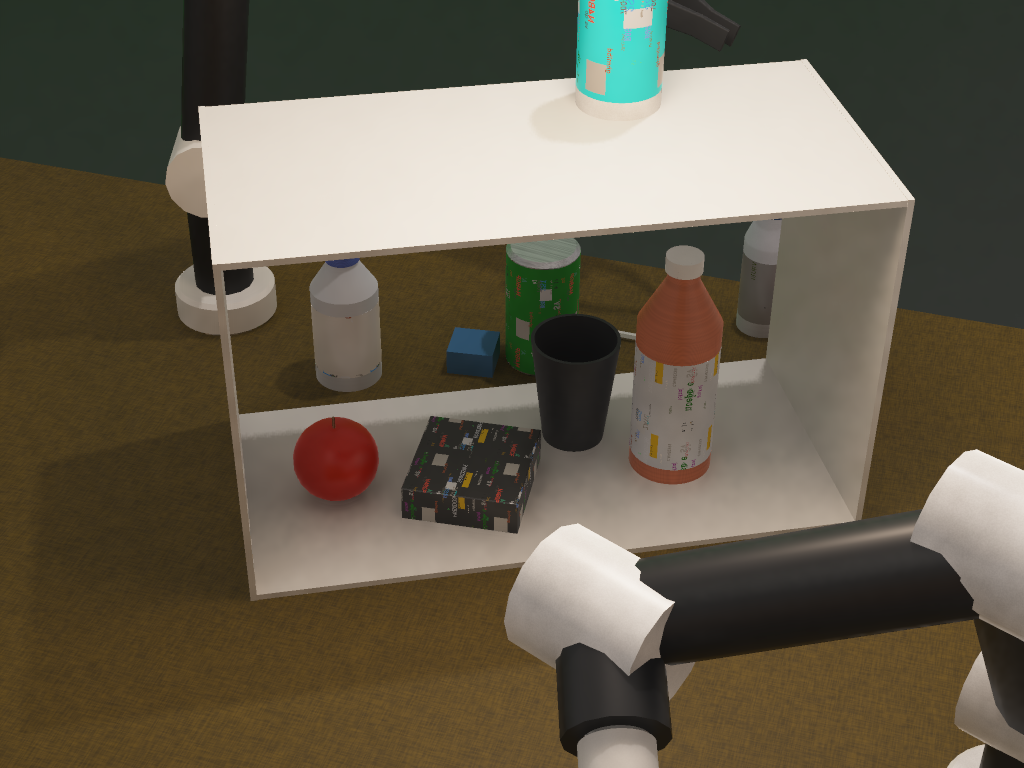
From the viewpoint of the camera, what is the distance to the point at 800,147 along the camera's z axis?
1248 mm

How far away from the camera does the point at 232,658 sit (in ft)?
4.05

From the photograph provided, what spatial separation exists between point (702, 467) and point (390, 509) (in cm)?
26.1

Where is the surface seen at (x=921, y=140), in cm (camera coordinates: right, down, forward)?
(79.7, -47.4, 327.5)

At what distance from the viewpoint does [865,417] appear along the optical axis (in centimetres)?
131.1

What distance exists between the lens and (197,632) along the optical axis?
49.51 inches

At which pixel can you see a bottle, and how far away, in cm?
(676, 374), 133.0 cm

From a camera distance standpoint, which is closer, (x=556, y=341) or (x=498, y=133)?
(x=498, y=133)

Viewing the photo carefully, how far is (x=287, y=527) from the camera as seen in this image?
1.35 m

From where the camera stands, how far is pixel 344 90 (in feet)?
11.27

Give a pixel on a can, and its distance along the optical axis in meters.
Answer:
(538, 292), 1.468 meters

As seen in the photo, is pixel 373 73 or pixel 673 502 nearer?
pixel 673 502

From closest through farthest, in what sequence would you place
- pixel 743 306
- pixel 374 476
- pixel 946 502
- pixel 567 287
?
pixel 946 502 < pixel 374 476 < pixel 567 287 < pixel 743 306

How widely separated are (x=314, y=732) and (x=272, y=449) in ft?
1.05

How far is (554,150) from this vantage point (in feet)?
4.07

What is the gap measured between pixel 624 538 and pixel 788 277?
11.34 inches

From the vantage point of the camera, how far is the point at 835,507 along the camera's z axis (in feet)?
4.50

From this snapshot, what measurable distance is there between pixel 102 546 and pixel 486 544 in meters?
0.30

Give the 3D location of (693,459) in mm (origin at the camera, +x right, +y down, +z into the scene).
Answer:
(149, 62, 1385)
